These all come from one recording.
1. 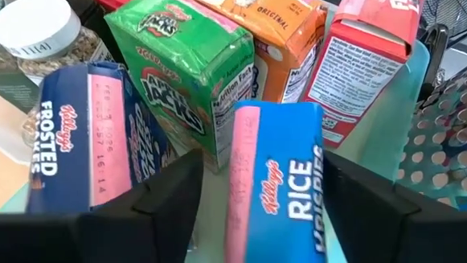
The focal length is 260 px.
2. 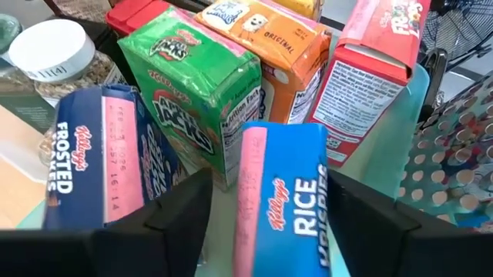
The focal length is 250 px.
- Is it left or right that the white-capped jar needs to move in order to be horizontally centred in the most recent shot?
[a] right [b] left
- a
